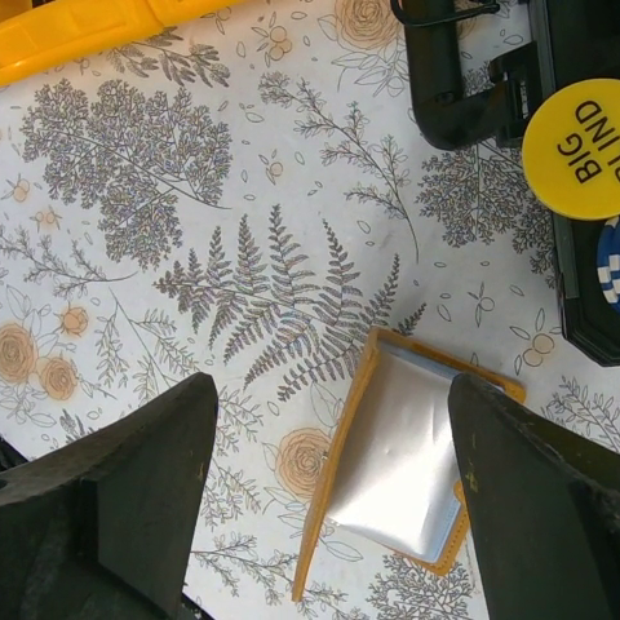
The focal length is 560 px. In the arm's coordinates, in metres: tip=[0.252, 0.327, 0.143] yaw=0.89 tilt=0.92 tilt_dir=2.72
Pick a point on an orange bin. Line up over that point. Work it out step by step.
Orange bin: pixel (16, 39)
Going straight down, the gripper lands at: (423, 352)
Gap right in the image ~ -0.212 m
Gap up in the image ~ 0.170 m
Image right, in the arm's axes = (cos(yaw), sin(yaw)) = (cos(0.89), sin(0.89)) = (0.629, 0.777)
Image up, in the arm's axes = (-sin(yaw), cos(yaw)) = (-0.777, 0.629)
Move = gap right * image right + gap up * image up = -0.212 * (0.629, 0.777) + 0.170 * (-0.777, 0.629) = (-0.265, -0.058) m
New position = tip + move = (0.252, 0.327) + (-0.265, -0.058) = (-0.013, 0.269) m
Distance to move = sqrt((-0.265)**2 + (-0.058)**2) = 0.271 m
Lined up before moving (within 0.02 m)? 0.271 >= 0.02, so no
